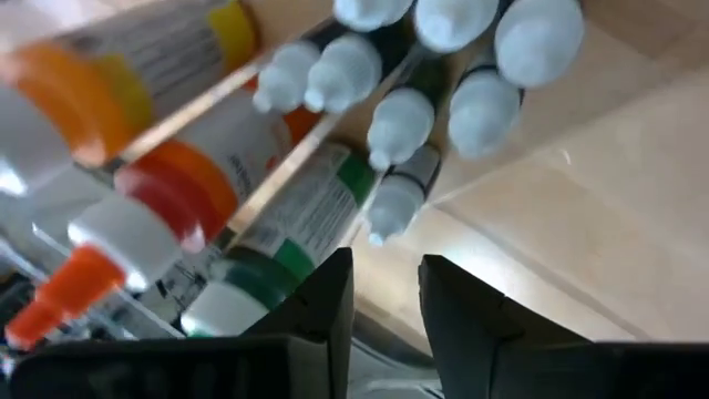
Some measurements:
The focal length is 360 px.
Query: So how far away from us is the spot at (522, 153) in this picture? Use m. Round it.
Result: 0.14
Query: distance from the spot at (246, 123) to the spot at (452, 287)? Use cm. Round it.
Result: 9
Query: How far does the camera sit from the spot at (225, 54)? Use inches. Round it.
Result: 5
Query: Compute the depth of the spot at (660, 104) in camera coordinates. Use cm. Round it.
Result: 11
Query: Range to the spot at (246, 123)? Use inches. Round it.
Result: 5
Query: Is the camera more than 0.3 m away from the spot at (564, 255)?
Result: No.
